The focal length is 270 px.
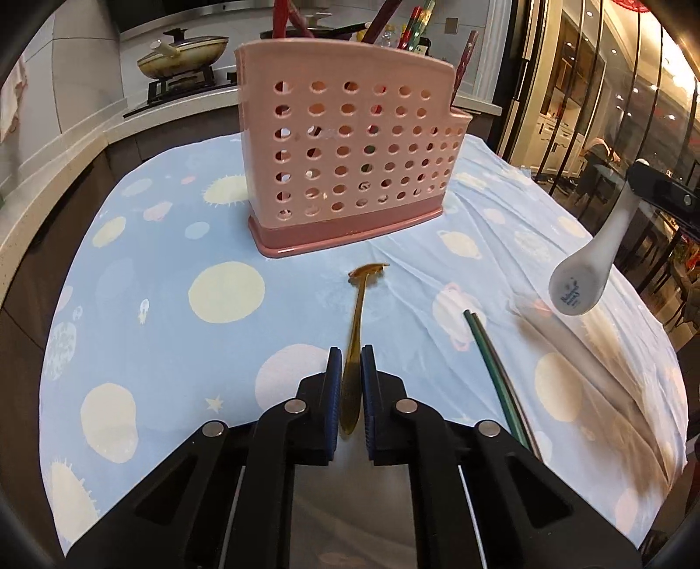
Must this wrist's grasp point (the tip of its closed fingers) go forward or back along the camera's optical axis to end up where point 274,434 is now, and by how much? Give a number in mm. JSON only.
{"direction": "back", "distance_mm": 66}

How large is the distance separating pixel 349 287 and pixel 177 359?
0.118 meters

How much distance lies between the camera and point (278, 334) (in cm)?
14.8

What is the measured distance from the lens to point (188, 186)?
0.819 feet

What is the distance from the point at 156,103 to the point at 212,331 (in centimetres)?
74.0

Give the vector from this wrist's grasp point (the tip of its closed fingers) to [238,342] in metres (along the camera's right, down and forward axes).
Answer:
(-0.063, -0.002, 0.011)

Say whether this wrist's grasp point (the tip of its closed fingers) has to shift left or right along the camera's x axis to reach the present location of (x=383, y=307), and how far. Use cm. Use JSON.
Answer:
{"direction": "right", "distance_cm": 2.1}

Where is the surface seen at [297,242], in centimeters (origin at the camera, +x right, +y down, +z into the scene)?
(-3.8, -3.0, 19.1)

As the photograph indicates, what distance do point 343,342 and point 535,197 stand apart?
1.265 ft

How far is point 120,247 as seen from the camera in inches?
7.06

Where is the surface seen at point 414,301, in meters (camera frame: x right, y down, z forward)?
(0.042, 0.012, 0.174)

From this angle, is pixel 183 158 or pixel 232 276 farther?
pixel 183 158

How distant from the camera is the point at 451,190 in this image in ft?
0.957

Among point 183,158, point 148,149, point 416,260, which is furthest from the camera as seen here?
point 148,149

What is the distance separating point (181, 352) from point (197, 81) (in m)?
0.910

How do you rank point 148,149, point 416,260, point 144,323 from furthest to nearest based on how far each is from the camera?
point 148,149, point 416,260, point 144,323

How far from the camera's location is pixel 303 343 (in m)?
0.146

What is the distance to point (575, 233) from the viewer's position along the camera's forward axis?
0.285 m

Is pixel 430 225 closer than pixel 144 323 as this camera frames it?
No

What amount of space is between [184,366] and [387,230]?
0.180m

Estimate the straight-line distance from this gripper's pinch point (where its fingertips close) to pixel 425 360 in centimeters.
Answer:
4.6

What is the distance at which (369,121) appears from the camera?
0.143 metres

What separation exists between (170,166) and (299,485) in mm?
391

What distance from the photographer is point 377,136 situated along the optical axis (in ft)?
0.504

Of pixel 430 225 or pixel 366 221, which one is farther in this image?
pixel 430 225

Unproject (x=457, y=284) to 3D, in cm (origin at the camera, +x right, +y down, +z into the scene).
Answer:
(7.9, 0.0, 18.8)

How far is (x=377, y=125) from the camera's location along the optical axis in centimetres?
14.7
